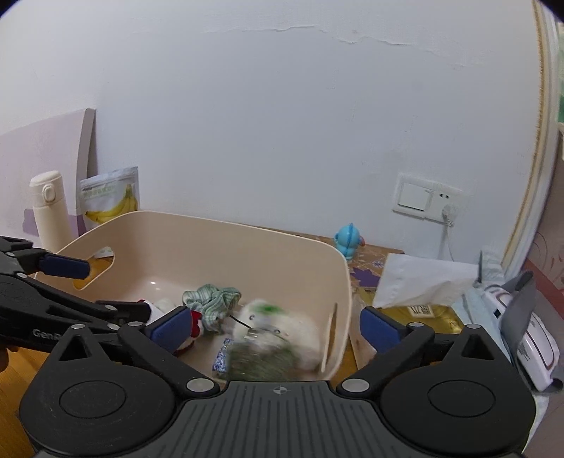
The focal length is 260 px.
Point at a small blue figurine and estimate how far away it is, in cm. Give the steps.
Pixel: (347, 239)
Edge pixels: (339, 230), (356, 248)
Span in pixels = √((356 - 339)² + (248 - 230)²) = 25 px
Real span ≈ 4.8 cm
Depth = focal length · real span / span in pixels = 260 · 4.8 / 25 = 49.9 cm
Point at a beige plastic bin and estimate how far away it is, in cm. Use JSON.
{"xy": [165, 255], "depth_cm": 35.1}
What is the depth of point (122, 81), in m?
0.477
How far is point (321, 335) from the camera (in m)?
0.278
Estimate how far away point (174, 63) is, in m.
0.454
